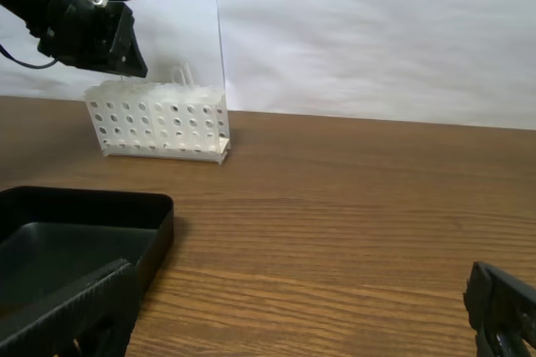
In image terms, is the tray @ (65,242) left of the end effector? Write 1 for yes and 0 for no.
1
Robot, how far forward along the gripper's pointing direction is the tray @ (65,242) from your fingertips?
~19.2 cm
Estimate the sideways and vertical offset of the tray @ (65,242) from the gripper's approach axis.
left by 24.4 cm; down by 14.6 cm
